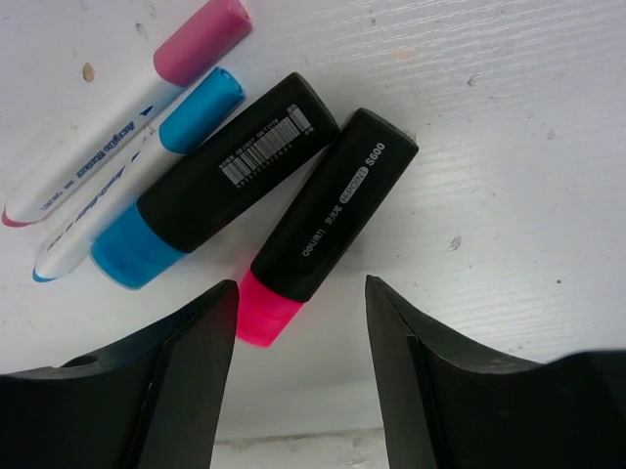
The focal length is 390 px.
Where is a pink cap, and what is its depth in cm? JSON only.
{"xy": [220, 23], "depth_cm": 11.1}
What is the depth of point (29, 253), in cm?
16.8
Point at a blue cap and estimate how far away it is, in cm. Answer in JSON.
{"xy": [129, 253], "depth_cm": 14.6}
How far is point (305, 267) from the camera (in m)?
0.14
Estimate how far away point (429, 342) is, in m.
0.08
